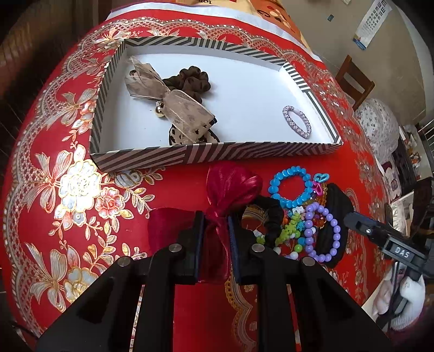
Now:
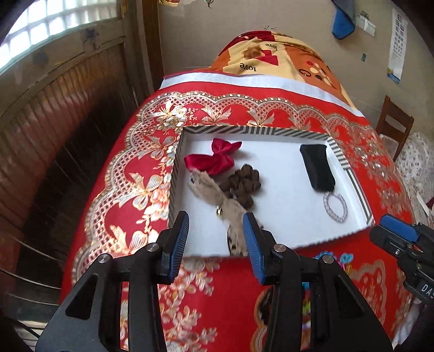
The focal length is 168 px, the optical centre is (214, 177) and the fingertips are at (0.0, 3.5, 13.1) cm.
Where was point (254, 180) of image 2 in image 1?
[202, 79]
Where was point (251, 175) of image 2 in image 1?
[198, 74]
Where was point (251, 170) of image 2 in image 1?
[199, 71]
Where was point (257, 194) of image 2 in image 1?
[207, 97]
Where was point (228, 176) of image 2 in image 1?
[172, 77]
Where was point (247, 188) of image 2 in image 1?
[194, 86]
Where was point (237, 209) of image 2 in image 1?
[182, 99]
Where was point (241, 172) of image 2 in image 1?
[187, 71]
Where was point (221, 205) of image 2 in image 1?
[163, 97]
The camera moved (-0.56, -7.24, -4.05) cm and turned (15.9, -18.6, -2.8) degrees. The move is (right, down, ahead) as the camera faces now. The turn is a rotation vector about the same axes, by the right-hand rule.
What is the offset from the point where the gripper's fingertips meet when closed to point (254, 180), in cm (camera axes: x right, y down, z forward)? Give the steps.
Match in image 1: (202, 79)
Lens distortion: too large to triangulate
Depth by eye ≈ 24.8 cm
Right of the camera = (x − centre x) × depth ÷ focal length = (254 − 214) × 24.8 ÷ 168 = 5.9 cm
Down from the camera = (y − centre y) × depth ÷ focal length = (180 − 177) × 24.8 ÷ 168 = 0.4 cm
From the fingertips = (right, down, depth) − fingertips = (5.9, 0.4, 24.8) − (0.0, 3.5, 13.1) = (5.9, -3.1, 11.7) cm
Between the fingers? no
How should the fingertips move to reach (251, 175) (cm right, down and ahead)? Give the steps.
Match in image 1: (198, 74)
Lens distortion: too large to triangulate
Depth by eye ≈ 25.4 cm
Right of the camera = (x − centre x) × depth ÷ focal length = (251 − 214) × 25.4 ÷ 168 = 5.6 cm
Down from the camera = (y − centre y) × depth ÷ focal length = (175 − 177) × 25.4 ÷ 168 = -0.3 cm
From the fingertips = (right, down, depth) − fingertips = (5.6, -0.3, 25.4) − (0.0, 3.5, 13.1) = (5.6, -3.8, 12.3) cm
Between the fingers? no
